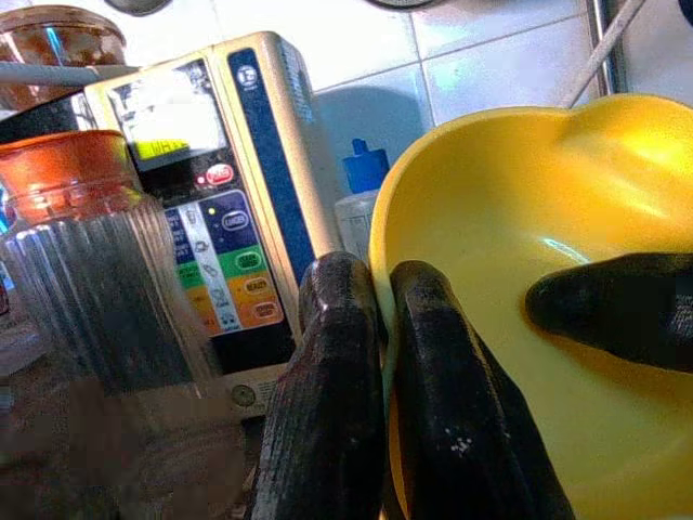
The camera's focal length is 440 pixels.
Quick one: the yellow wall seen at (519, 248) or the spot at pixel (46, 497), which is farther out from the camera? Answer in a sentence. Between the spot at pixel (46, 497) and the yellow wall seen at (519, 248), the greater distance from the camera belongs to the spot at pixel (46, 497).
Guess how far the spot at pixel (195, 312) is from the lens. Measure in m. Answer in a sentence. From where the picture was taken, the spot at pixel (195, 312) is about 0.319 m away.
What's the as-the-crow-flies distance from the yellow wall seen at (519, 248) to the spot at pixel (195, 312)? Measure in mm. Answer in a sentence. The vector from the yellow wall seen at (519, 248) to the spot at pixel (195, 312) has a length of 240 mm.
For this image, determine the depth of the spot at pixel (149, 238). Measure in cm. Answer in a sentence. In this image, the depth of the spot at pixel (149, 238) is roughly 27.9 cm.
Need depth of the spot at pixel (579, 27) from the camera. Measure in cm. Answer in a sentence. The spot at pixel (579, 27) sits 42.8 cm from the camera.
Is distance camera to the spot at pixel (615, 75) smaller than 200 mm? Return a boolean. false
